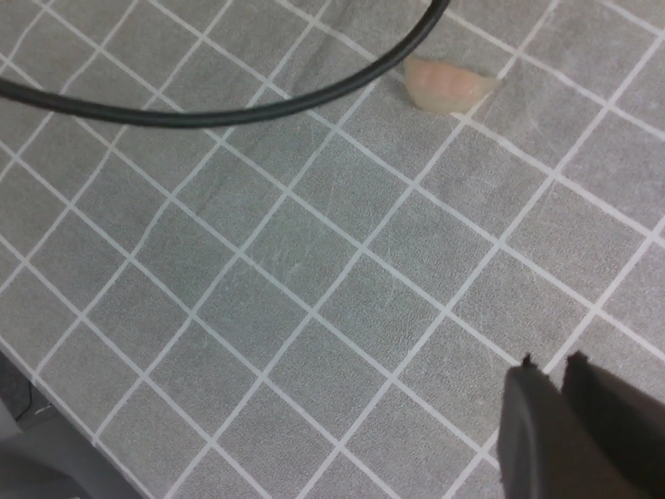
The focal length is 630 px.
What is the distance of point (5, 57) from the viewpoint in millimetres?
370

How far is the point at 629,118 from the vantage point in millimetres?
289

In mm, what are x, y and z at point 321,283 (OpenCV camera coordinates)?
(-5, 16, 302)

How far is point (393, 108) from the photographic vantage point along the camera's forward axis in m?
0.31

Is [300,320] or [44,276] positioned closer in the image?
[300,320]

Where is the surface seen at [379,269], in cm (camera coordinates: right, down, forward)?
(2.2, 1.0, 29.6)

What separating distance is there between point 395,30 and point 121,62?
6.05 inches

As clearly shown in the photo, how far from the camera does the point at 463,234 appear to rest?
292 mm

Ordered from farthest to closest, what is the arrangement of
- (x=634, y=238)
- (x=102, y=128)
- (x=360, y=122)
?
(x=102, y=128) → (x=360, y=122) → (x=634, y=238)

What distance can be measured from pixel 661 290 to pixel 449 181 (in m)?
0.10

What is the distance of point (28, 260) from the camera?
33.7 cm

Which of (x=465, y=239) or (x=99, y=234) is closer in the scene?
(x=465, y=239)

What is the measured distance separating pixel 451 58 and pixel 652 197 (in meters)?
0.11

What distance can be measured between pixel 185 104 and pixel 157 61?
33mm

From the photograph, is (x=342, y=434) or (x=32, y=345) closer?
(x=342, y=434)

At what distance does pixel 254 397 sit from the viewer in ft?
0.97

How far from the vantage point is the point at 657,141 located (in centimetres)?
28.4

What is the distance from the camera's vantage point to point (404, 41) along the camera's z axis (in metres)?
0.32

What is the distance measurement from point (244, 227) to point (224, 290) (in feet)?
0.11

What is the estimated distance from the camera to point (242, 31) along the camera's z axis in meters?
0.34

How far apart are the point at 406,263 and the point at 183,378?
122mm

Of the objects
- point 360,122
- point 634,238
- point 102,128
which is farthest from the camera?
point 102,128

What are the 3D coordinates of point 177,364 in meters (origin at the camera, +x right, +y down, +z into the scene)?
(-0.077, 0.057, 0.308)
